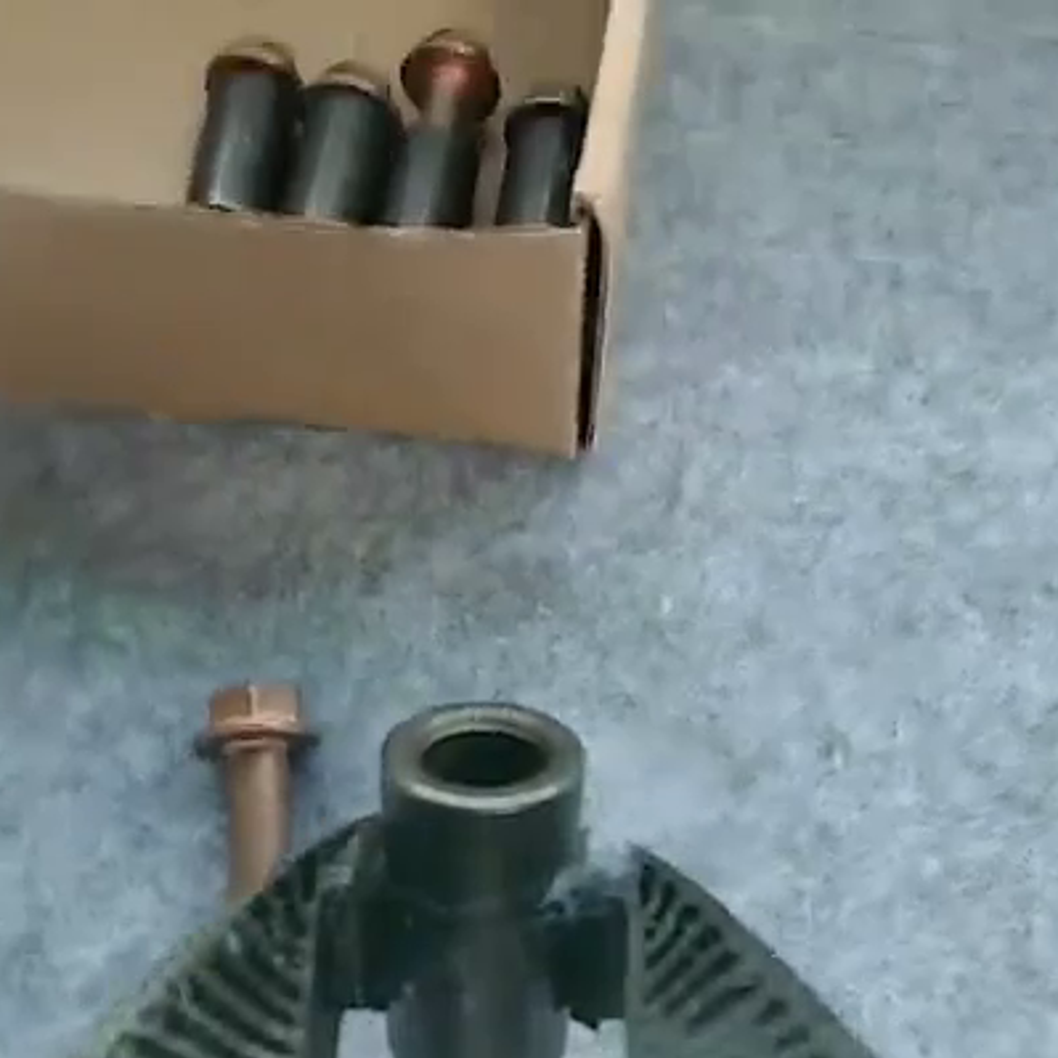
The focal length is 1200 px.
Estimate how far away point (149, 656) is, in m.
0.210
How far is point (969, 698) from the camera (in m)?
0.209
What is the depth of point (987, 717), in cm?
20.8
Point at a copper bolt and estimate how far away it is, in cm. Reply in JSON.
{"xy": [452, 80], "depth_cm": 24.0}
